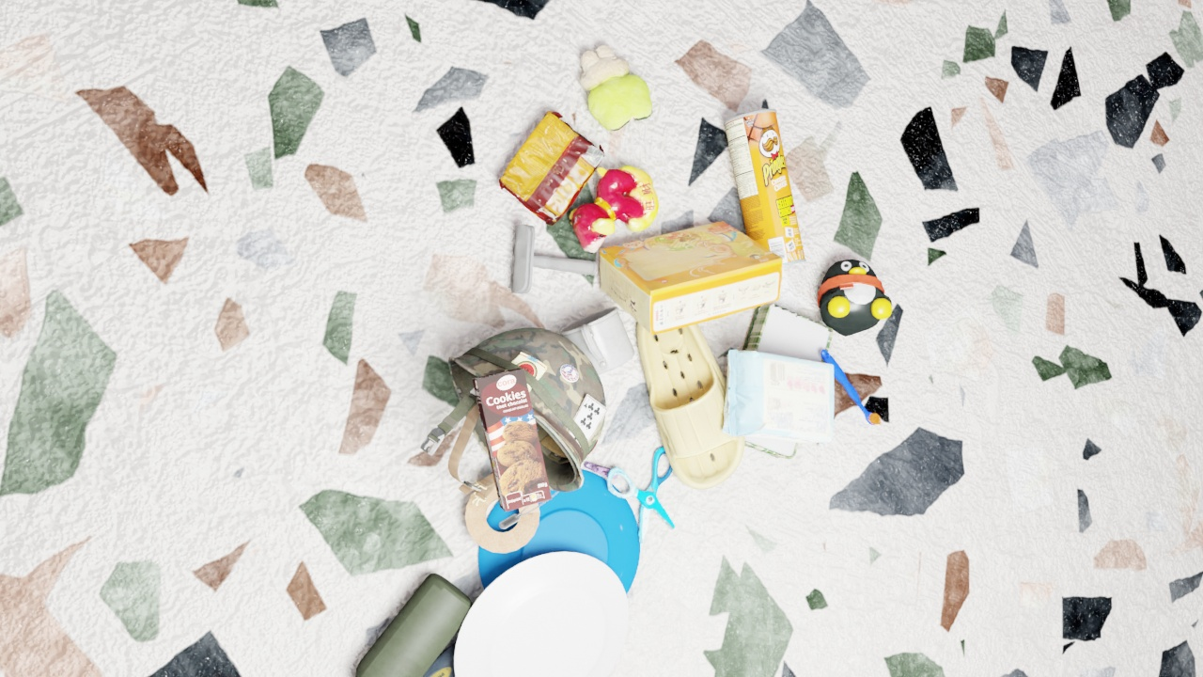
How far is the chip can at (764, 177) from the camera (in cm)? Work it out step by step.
Edges: (754, 111), (785, 261)
Real size across the view ≈ 21.6 cm
Size in pixels = √((785 − 754)² + (261 − 111)²) = 153 px
Focal length ≈ 860 px
Depth = focal length × real size ÷ size in pixels = 860 × 21.6 ÷ 153 = 121.4 cm
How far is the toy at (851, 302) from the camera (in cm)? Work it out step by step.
Edges: (853, 258), (853, 334)
Real size across the view ≈ 11.0 cm
Size in pixels = 334 − 258 = 76 px
Depth = focal length × real size ÷ size in pixels = 860 × 11.0 ÷ 76 = 124.5 cm
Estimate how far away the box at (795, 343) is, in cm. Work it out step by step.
Edges: (795, 313), (754, 448)
Real size across the view ≈ 20.3 cm
Size in pixels = √((795 − 754)² + (448 − 313)²) = 141 px
Depth = focal length × real size ÷ size in pixels = 860 × 20.3 ÷ 141 = 123.8 cm
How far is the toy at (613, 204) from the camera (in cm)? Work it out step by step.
Edges: (570, 223), (653, 185)
Real size across the view ≈ 12.2 cm
Size in pixels = √((653 − 570)² + (223 − 185)²) = 91 px
Depth = focal length × real size ÷ size in pixels = 860 × 12.2 ÷ 91 = 115.3 cm
